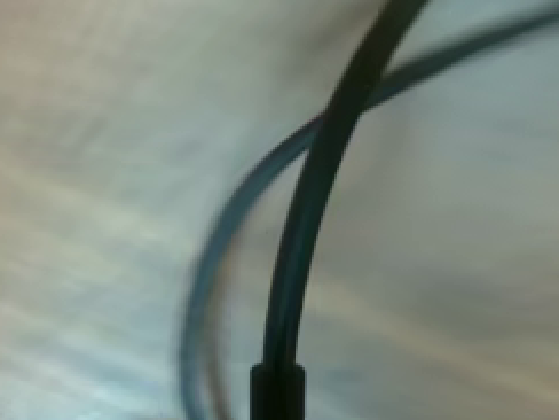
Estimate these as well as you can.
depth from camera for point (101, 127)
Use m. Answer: About 0.169 metres.
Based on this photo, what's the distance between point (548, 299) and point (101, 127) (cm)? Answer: About 10.8 centimetres.
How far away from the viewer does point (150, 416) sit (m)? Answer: About 0.180 metres.
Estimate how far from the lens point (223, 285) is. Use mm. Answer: About 173 millimetres.
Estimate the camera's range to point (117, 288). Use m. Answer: About 0.175 metres.
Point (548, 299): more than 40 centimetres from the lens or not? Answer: No.
